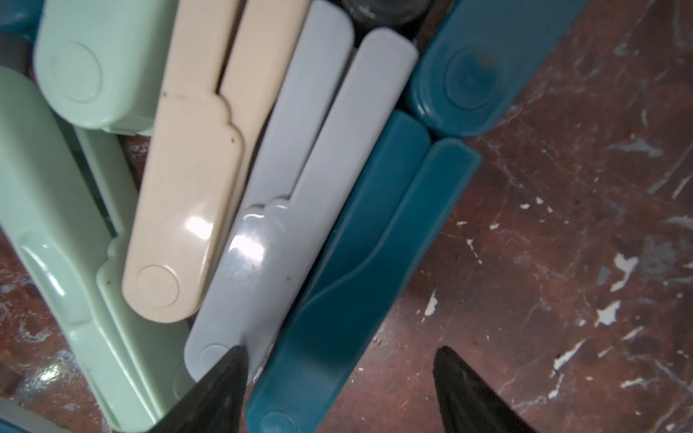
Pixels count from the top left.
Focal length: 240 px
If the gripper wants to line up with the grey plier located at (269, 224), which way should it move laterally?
left
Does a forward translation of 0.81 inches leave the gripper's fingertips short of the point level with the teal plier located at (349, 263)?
nope
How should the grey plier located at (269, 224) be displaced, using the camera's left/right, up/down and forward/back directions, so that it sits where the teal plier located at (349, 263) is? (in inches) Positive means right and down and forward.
(1.1, 0.5, 0.0)
